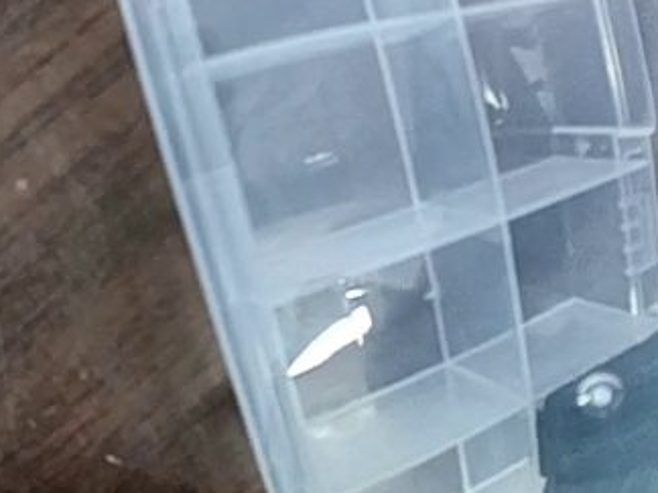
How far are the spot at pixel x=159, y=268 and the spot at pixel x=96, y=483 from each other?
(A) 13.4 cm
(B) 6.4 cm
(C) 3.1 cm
C
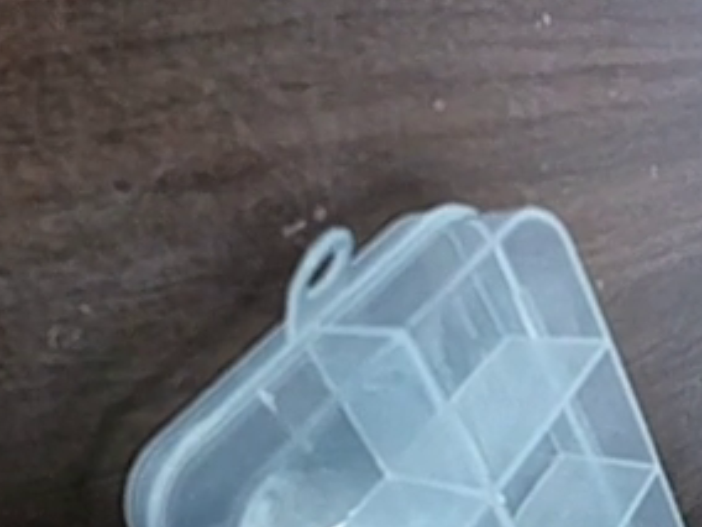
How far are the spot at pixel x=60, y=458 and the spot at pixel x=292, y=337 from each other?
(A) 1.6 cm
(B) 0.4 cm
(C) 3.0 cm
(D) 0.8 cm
C
